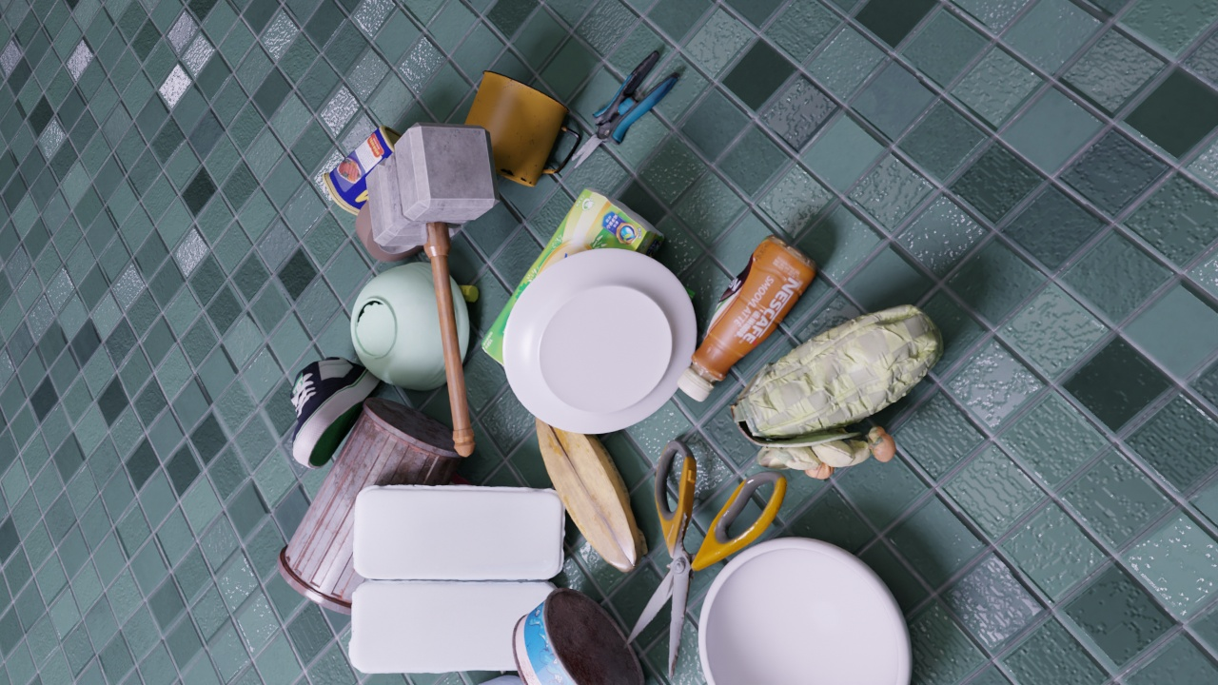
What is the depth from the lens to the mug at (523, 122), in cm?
95.4
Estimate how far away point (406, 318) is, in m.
0.95
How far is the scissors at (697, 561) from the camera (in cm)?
79.1
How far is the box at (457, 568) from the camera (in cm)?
86.4
